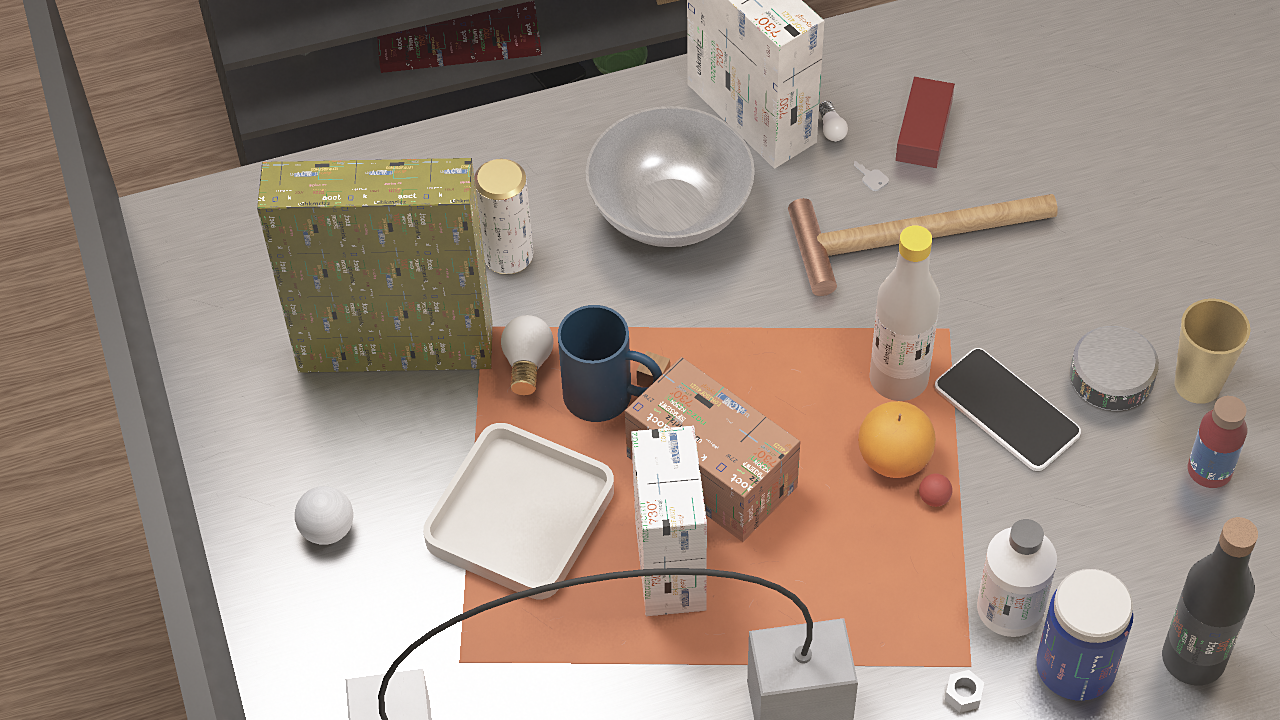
Input: Which is further off, the bottle at column 1212, row 607 or the bowl at column 670, row 175?
Output: the bowl
Input: Distance of the block at column 925, row 122 from the lens, in feet?
Output: 8.4 ft
Input: Find the depth of the surface at column 643, row 178. (in feet)
Output: 8.4 ft
Input: Can you estimate how far the block at column 925, row 122 is from the bottle at column 1212, row 607, in feet?
Output: 2.3 ft
Input: From the camera, how far is the surface at column 483, row 482, in feet?
Output: 7.7 ft
Input: the surface at column 132, row 705 further from lens than the surface at column 506, row 489
(Y/N)
Output: Y
Input: The surface at column 345, row 290 is less than 4 ft from camera, true? (Y/N)
Output: N
Input: I want to know how far the surface at column 645, row 378 is from the camera. (in feet)
Output: 7.9 ft
